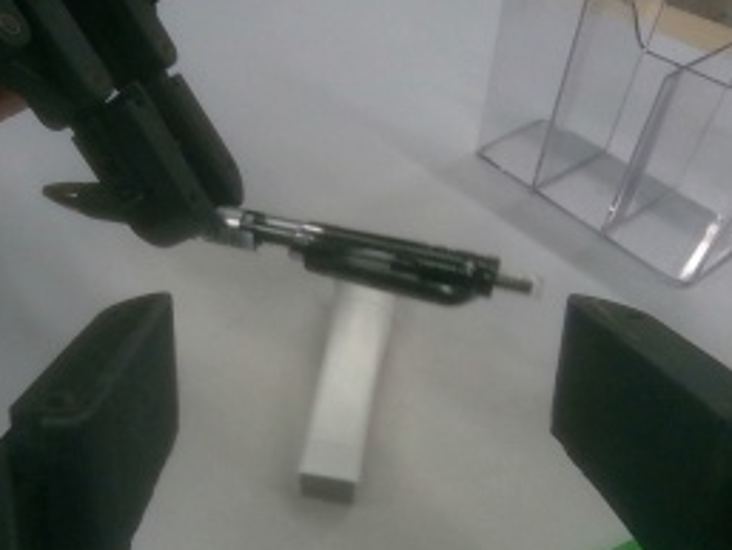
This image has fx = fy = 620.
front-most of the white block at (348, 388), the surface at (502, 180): The white block at (348, 388)
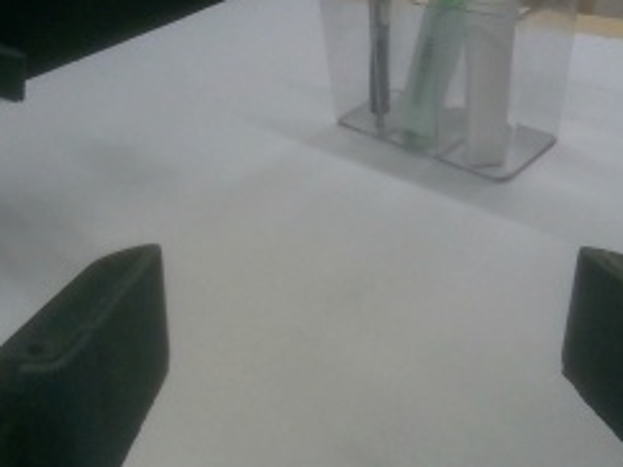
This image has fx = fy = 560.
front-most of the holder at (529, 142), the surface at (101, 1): The holder at (529, 142)
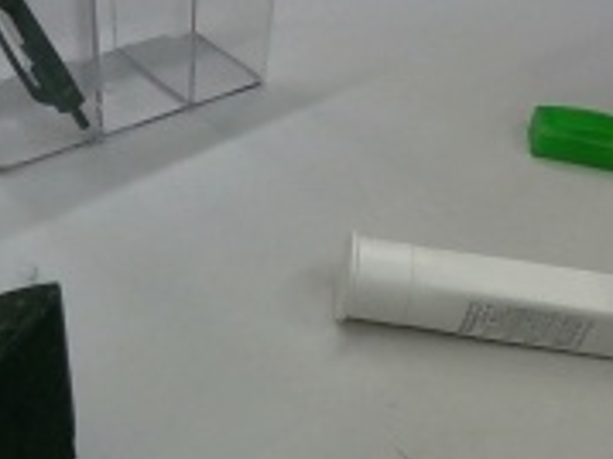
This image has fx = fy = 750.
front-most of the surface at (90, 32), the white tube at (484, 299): The white tube at (484, 299)
